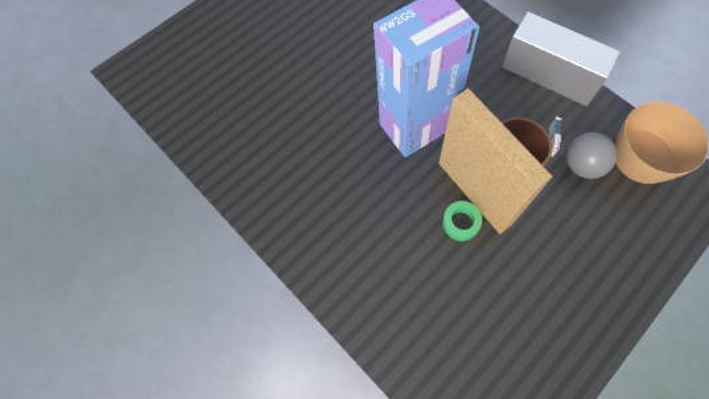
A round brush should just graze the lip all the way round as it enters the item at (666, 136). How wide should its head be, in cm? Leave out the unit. 11
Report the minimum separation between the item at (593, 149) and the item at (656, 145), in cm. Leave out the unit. 1
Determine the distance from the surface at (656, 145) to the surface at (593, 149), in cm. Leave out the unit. 15
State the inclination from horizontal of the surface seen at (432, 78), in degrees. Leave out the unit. 90
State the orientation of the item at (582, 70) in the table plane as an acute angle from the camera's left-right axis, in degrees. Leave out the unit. 32
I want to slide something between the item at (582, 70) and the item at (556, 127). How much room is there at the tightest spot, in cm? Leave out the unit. 7
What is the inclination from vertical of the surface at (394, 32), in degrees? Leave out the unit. 89
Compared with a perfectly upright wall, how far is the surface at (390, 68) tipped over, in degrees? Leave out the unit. 0
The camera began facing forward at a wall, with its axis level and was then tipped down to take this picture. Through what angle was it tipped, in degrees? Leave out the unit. 69
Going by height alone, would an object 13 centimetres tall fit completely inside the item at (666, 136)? No.
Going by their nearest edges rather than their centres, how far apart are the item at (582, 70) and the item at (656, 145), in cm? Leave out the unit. 6
